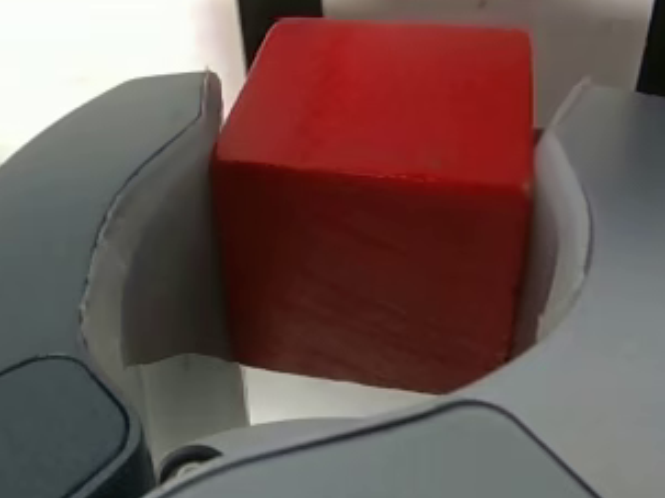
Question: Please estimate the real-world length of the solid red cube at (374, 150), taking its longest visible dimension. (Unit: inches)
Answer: Roughly 2.1 inches at its longest.

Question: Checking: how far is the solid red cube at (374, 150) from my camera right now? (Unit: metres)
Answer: Maybe 0.107 metres.

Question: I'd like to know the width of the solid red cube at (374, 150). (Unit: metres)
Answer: 0.038 metres, roughly.

